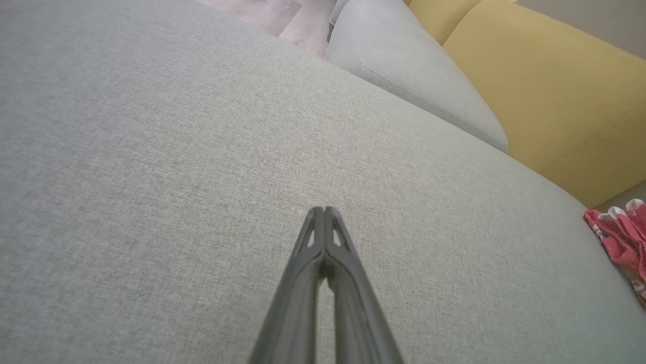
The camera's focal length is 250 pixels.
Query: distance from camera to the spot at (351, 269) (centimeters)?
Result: Estimated at 7.2 cm.
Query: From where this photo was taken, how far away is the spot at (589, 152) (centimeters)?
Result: I'd estimate 61.3 cm.
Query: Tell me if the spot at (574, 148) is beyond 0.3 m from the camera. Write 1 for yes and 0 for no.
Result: 1
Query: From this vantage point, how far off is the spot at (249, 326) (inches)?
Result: The camera is 5.1 in from the spot at (249, 326).
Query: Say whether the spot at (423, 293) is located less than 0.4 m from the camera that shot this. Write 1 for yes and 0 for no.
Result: 1
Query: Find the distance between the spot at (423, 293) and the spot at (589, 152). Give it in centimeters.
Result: 78.4 cm
